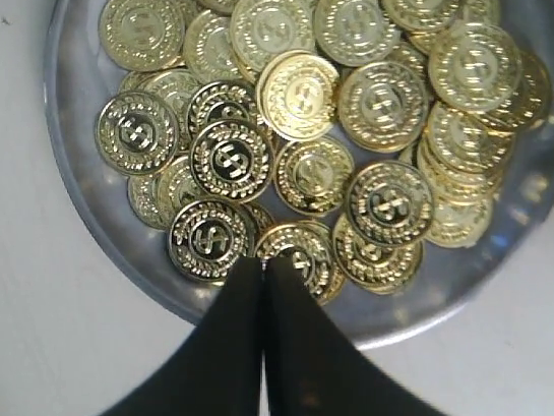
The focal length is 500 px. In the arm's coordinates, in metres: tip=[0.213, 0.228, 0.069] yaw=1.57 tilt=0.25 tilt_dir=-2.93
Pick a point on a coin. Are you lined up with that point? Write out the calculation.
Coin: at (136, 127)
Spot straight below the gripper: (269, 215)
Offset right in the picture ≈ -0.054 m
Offset up in the picture ≈ 0.034 m
Picture right, in the arm's axes = (cos(yaw), sin(yaw)) = (cos(1.57), sin(1.57)) = (0.001, 1.000)
Picture up, in the arm's axes = (-sin(yaw), cos(yaw)) = (-1.000, 0.001)
Move = offset right × picture right + offset up × picture up = -0.054 × (0.001, 1.000) + 0.034 × (-1.000, 0.001) = (-0.034, -0.054) m
Target = tip + move = (0.213, 0.228) + (-0.034, -0.054) = (0.179, 0.174) m
Distance to move = √((-0.034)² + (-0.054)²) = 0.064 m
Lined up (within 0.02 m)? 0.064 ≥ 0.02, so no
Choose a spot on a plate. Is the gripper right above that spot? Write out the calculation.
Plate: at (82, 78)
Spot straight below the gripper: (269, 215)
Offset right in the picture ≈ -0.076 m
Offset up in the picture ≈ 0.053 m
Picture right, in the arm's axes = (cos(yaw), sin(yaw)) = (cos(1.57), sin(1.57)) = (0.001, 1.000)
Picture up, in the arm's axes = (-sin(yaw), cos(yaw)) = (-1.000, 0.001)
Move = offset right × picture right + offset up × picture up = -0.076 × (0.001, 1.000) + 0.053 × (-1.000, 0.001) = (-0.053, -0.076) m
Target = tip + move = (0.213, 0.228) + (-0.053, -0.076) = (0.160, 0.152) m
Distance to move = √((-0.053)² + (-0.076)²) = 0.093 m
Lined up (within 0.02 m)? 0.093 ≥ 0.02, so no
